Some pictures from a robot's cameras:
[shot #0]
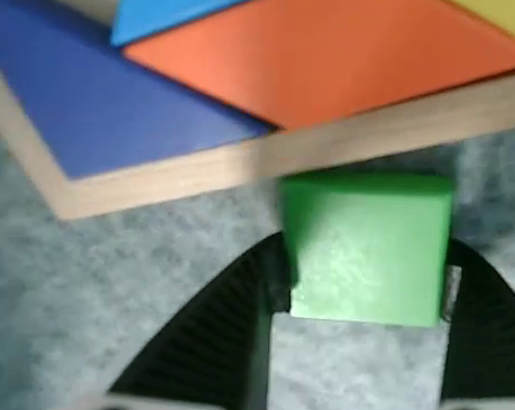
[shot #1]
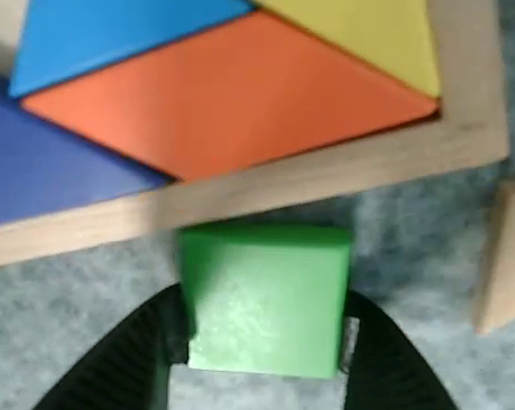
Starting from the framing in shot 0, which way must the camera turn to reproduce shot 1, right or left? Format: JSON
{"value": "right"}

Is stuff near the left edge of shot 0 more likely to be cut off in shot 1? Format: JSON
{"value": "yes"}

